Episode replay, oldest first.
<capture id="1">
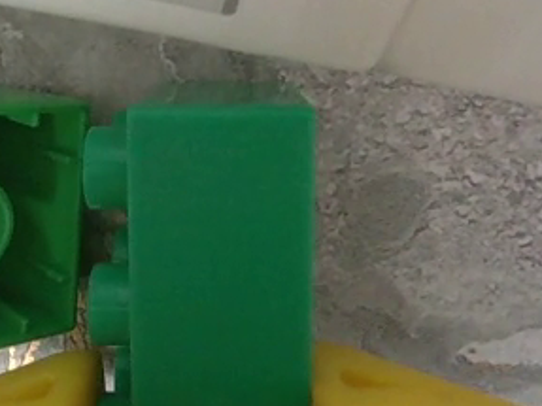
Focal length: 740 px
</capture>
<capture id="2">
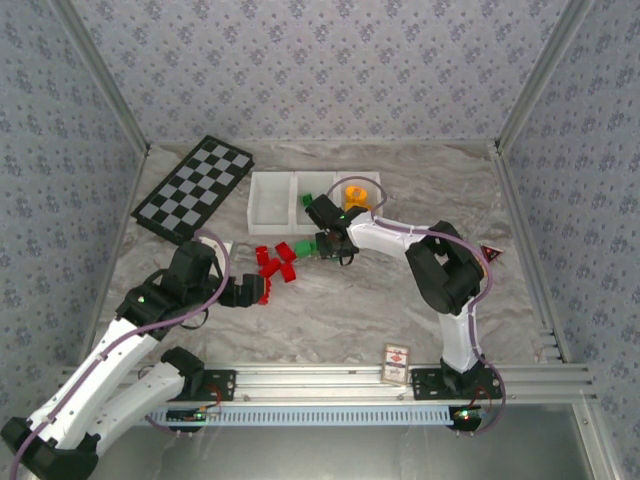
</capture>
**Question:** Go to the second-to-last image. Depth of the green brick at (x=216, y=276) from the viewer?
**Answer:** It's 77 millimeters away.

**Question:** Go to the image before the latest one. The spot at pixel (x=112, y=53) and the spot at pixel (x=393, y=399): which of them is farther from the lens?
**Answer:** That would be the spot at pixel (x=112, y=53).

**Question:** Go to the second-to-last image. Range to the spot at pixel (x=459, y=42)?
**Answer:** Looks like 69 millimeters.

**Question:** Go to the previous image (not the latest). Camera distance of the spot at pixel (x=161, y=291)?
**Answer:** The camera is 76 millimeters from the spot at pixel (x=161, y=291).

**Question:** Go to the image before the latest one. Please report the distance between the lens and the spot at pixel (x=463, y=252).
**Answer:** Looks like 111 millimeters.

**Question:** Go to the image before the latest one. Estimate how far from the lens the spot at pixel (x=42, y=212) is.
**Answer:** It's 96 millimeters away.

